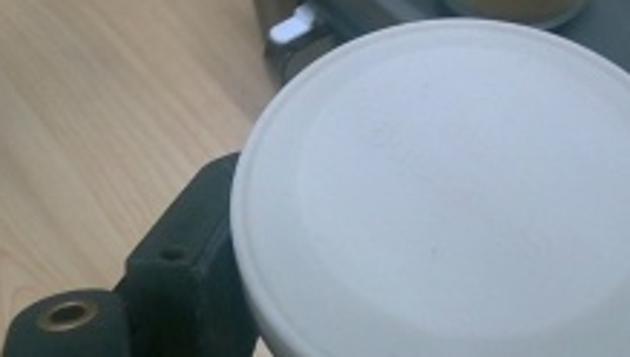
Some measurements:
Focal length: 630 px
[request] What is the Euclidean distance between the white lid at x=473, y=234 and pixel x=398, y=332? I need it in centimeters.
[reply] 1.5 centimeters
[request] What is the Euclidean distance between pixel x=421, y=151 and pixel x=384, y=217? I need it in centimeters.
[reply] 1.1 centimeters
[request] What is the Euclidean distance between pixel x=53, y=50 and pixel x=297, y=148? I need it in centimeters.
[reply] 46.2 centimeters
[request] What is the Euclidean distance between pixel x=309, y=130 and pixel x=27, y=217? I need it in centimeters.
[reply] 36.7 centimeters
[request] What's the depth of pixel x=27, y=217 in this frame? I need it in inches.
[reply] 16.0 inches
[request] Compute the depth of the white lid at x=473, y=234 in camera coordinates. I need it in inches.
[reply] 2.9 inches
